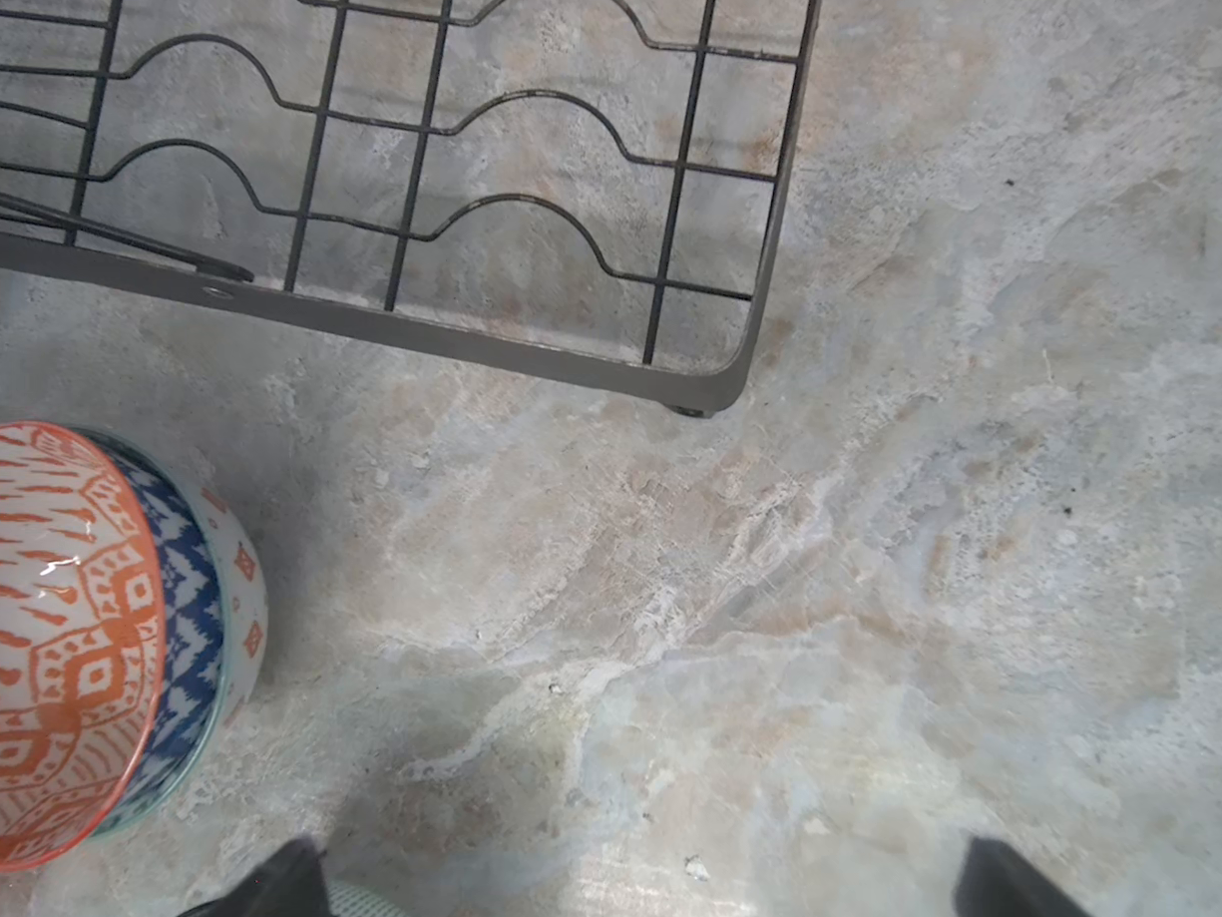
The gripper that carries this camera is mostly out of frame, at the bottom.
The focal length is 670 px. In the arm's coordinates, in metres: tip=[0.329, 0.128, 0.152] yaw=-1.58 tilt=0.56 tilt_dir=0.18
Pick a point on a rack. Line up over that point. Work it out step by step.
Rack: at (40, 84)
Spot straight below the gripper: (704, 684)
Error right in the image ≈ -0.274 m
Error up in the image ≈ 0.222 m
Image right, in the arm's axes = (cos(yaw), sin(yaw)) = (cos(-1.58), sin(-1.58)) = (-0.009, -1.000)
Image up, in the arm's axes = (-sin(yaw), cos(yaw)) = (1.000, -0.009)
Move = error right × image right + error up × image up = -0.274 × (-0.009, -1.000) + 0.222 × (1.000, -0.009) = (0.224, 0.272) m
New position = tip + move = (0.329, 0.128) + (0.224, 0.272) = (0.553, 0.400) m
Distance to move = √(0.224² + 0.272²) = 0.352 m
Lined up before the move (within 0.02 m)? 0.352 ≥ 0.02, so no
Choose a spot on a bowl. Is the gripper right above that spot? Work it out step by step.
Bowl: at (13, 675)
Spot straight below the gripper: (704, 684)
Error right in the image ≈ -0.234 m
Error up in the image ≈ 0.003 m
Image right, in the arm's axes = (cos(yaw), sin(yaw)) = (cos(-1.58), sin(-1.58)) = (-0.009, -1.000)
Image up, in the arm's axes = (-sin(yaw), cos(yaw)) = (1.000, -0.009)
Move = error right × image right + error up × image up = -0.234 × (-0.009, -1.000) + 0.003 × (1.000, -0.009) = (0.005, 0.234) m
New position = tip + move = (0.329, 0.128) + (0.005, 0.234) = (0.334, 0.362) m
Distance to move = √(0.005² + 0.234²) = 0.234 m
Lined up (within 0.02 m)? 0.234 ≥ 0.02, so no
